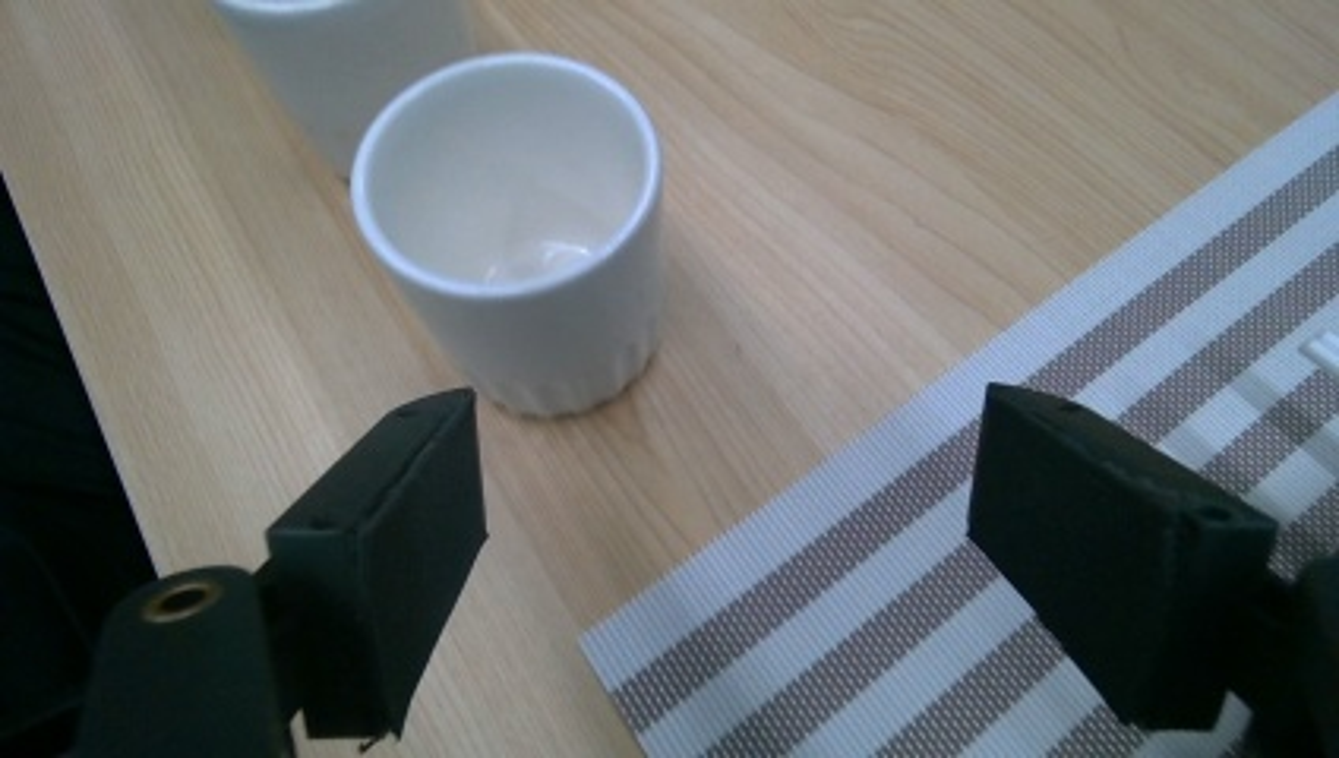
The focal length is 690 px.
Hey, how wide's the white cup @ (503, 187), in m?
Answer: 0.057 metres
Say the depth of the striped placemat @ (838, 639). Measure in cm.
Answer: 16.5 centimetres
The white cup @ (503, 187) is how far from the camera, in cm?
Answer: 17.7 centimetres
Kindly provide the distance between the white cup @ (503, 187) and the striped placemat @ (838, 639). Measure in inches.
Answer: 5.5 inches
